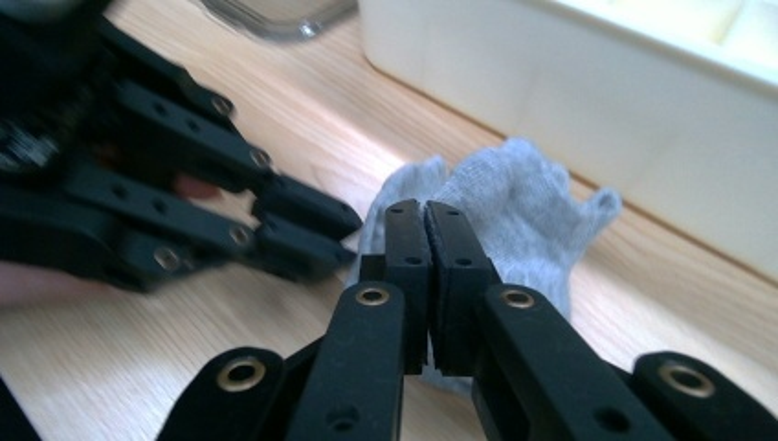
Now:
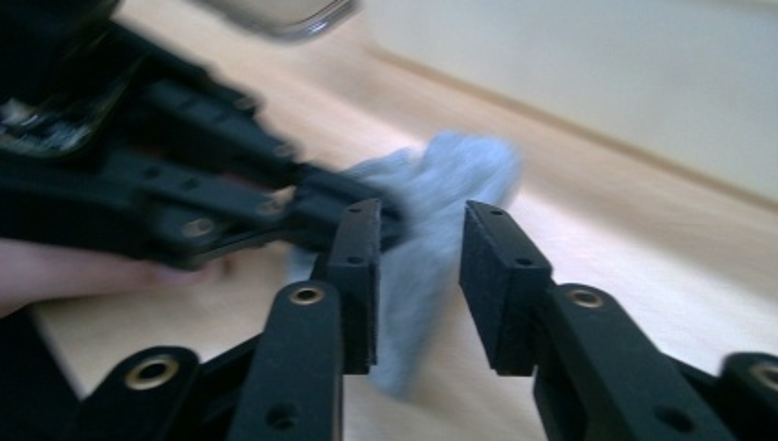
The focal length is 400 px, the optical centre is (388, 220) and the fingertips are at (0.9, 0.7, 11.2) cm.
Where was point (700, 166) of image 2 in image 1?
[678, 219]
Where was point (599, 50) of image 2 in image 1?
[601, 101]
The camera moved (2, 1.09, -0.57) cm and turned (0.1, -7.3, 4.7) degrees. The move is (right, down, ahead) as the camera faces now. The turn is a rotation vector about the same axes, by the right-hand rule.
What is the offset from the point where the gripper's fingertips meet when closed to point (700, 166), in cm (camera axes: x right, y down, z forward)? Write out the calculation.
Match in image 1: (678, 219)
Lens distortion: small
Without the rotation = (678, 219) rotated by (-0.1, 7.3, -4.7) degrees = (763, 191)
Shift in x = 763 − 700 = 63 px
Pixels from centre = 763 − 388 = 375 px
Depth = (focal length × move right − pixels from centre × move ahead) ÷ shift = (400 × 2 − 375 × (-0.57)) ÷ 63 = (800 − (-213.75)) ÷ 63 = 1013.75 ÷ 63 = 16.1 cm
Right of the camera = (x − centre x) × depth ÷ focal length = (700 − 388) × 16.1 ÷ 400 = 12.6 cm
Down from the camera = (y − centre y) × depth ÷ focal length = (166 − 220) × 16.1 ÷ 400 = -2.2 cm
Offset = (right, down, depth) − fingertips = (12.6, -2.2, 16.1) − (0.9, 0.7, 11.2) = (11.7, -2.9, 4.9) cm
Between the fingers? no
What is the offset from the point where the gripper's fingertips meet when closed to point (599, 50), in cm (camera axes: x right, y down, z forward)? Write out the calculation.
Match in image 1: (601, 101)
Lens distortion: small
Without the rotation = (601, 101) rotated by (-0.1, 7.3, -4.7) degrees = (660, 72)
Shift in x = 660 − 599 = 61 px
Pixels from centre = 660 − 388 = 272 px
Depth = (focal length × move right − pixels from centre × move ahead) ÷ shift = (400 × 2 − 272 × (-0.57)) ÷ 61 = (800 − (-155.04)) ÷ 61 = 955.04 ÷ 61 = 15.7 cm
Right of the camera = (x − centre x) × depth ÷ focal length = (599 − 388) × 15.7 ÷ 400 = 8.3 cm
Down from the camera = (y − centre y) × depth ÷ focal length = (50 − 220) × 15.7 ÷ 400 = -6.7 cm
Offset = (right, down, depth) − fingertips = (8.3, -6.7, 15.7) − (0.9, 0.7, 11.2) = (7.4, -7.4, 4.5) cm
Between the fingers? no
